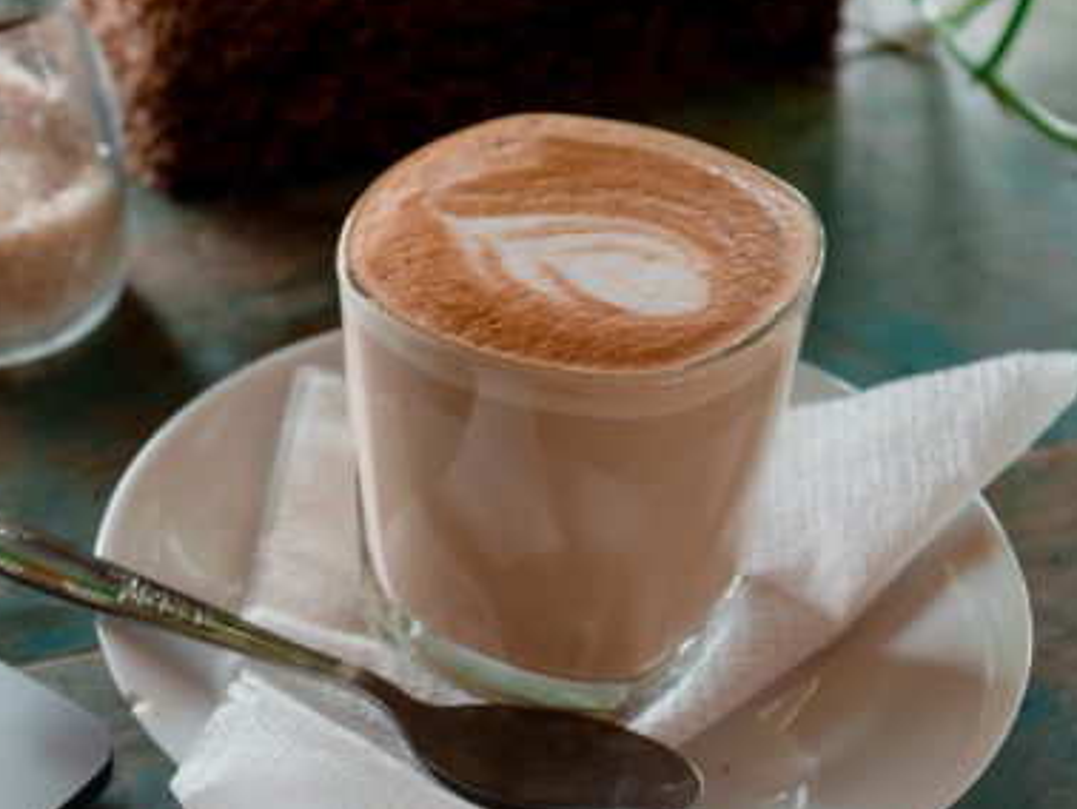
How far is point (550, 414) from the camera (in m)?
0.472
